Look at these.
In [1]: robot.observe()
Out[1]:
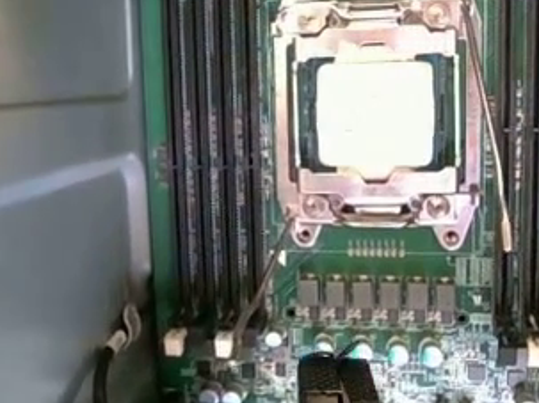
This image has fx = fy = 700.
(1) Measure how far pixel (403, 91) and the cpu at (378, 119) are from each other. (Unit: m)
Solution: 0.014
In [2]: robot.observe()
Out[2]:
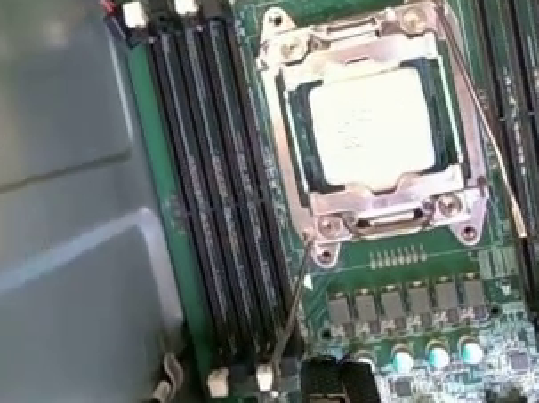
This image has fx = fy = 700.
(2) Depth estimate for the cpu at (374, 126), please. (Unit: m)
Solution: 0.260
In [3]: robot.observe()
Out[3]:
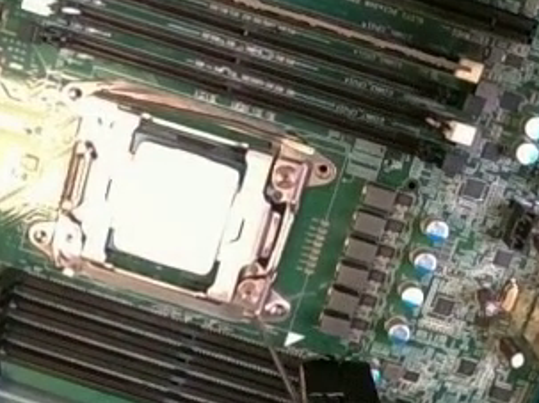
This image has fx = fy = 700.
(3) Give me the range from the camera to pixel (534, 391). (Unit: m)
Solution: 0.271
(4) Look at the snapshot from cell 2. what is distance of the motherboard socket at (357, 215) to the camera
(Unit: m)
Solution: 0.270
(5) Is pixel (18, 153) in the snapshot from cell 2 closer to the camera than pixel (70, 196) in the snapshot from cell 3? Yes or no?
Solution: Yes
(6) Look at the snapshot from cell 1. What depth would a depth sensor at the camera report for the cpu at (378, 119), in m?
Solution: 0.255
